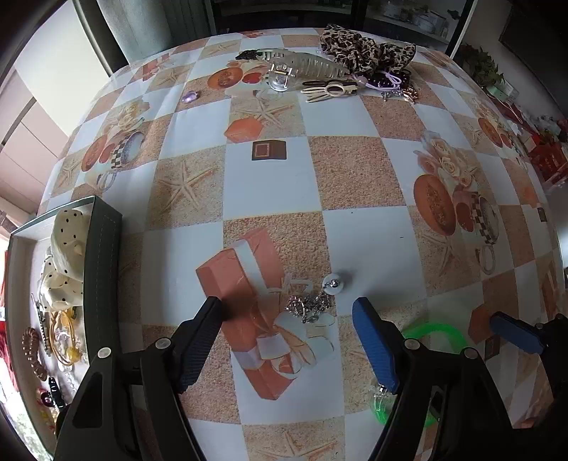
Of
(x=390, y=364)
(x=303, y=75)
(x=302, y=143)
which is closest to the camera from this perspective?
(x=390, y=364)

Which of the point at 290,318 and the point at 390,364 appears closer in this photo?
the point at 390,364

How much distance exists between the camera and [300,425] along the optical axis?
0.100 meters

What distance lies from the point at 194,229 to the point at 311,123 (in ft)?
0.410

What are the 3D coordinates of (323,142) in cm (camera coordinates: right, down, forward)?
(2.9, -7.8, 15.7)

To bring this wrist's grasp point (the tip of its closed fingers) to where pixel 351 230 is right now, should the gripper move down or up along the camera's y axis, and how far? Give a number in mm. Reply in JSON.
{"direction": "up", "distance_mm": 42}

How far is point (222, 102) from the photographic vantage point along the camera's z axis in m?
0.175

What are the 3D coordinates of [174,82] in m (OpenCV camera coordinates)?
(-0.143, -0.203, 0.196)

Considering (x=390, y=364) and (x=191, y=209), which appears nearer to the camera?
(x=390, y=364)

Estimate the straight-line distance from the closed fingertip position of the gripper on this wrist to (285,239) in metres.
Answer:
0.037

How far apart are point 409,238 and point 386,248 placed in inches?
0.82

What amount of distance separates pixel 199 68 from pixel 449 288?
360 mm

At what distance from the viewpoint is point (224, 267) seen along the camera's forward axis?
0.424 feet

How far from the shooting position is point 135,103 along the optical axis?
18.7 cm

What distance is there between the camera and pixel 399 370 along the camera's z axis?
0.206 feet

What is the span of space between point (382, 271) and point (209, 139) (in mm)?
165

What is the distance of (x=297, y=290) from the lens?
125 mm

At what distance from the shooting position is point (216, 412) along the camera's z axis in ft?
0.333

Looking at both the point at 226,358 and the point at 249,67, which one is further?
the point at 249,67

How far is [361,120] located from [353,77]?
6.4 cm

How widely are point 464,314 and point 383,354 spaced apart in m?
0.104

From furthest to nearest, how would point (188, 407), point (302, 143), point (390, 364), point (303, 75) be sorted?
point (303, 75)
point (302, 143)
point (188, 407)
point (390, 364)

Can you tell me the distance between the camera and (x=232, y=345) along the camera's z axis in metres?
0.116

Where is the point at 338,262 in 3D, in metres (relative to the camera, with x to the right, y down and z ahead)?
(0.031, 0.012, 0.130)

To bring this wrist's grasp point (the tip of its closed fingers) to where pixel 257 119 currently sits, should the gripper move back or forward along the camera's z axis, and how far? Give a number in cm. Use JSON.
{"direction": "forward", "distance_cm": 3.4}

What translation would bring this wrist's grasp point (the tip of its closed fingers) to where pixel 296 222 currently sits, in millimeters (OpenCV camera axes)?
(6, -48, 7)

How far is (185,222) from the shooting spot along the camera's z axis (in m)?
0.138
